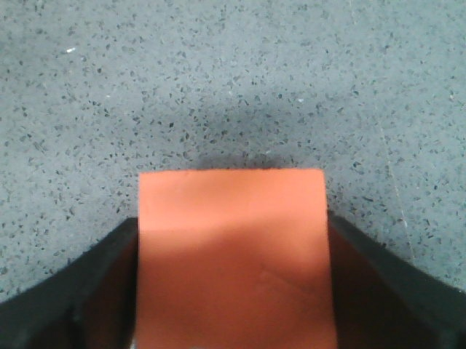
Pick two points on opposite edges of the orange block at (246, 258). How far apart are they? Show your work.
Real span: about 5.6 cm
Endpoints: (139, 258), (329, 258)
Apparent span = 329 - 139 = 190 px
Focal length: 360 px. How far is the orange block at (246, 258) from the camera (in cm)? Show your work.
Depth = focal length * real span / apparent span = 360 * 5.6 / 190 = 10.6 cm
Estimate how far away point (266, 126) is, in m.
0.18
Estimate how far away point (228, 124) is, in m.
0.18
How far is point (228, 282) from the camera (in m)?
0.10
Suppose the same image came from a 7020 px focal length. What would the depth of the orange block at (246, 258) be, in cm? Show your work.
Depth = focal length * real span / apparent span = 7020 * 5.6 / 190 = 206.9 cm
